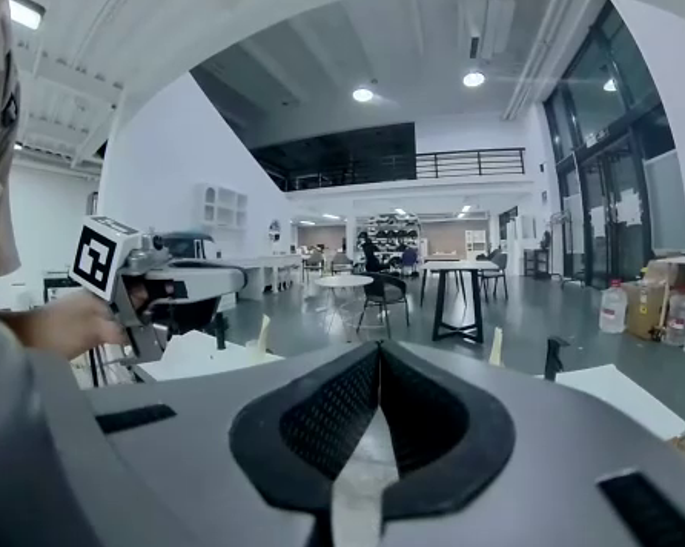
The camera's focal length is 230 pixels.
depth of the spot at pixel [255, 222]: 459.3 centimetres
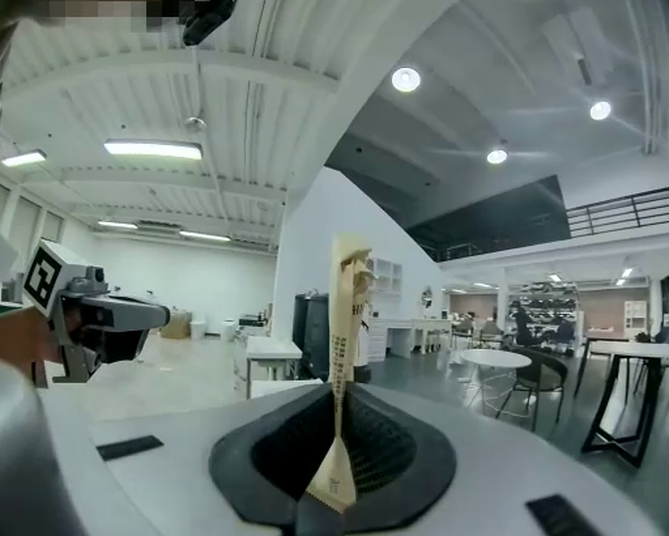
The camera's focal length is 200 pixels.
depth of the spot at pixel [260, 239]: 547.3 centimetres
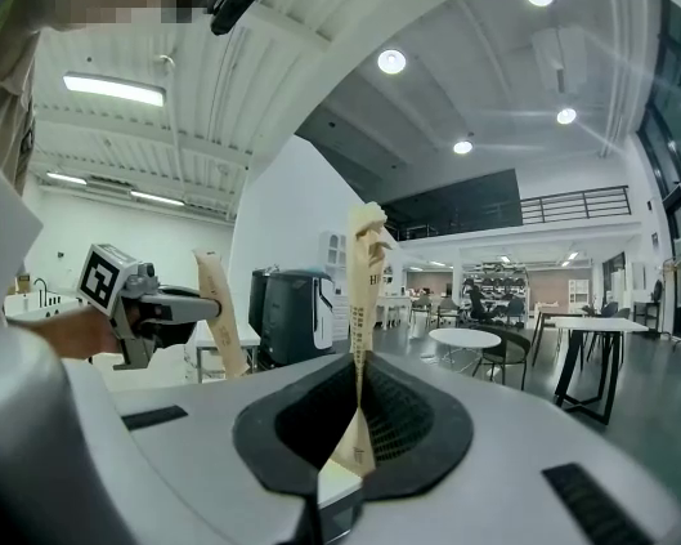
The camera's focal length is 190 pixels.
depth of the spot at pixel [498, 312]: 452.9 centimetres
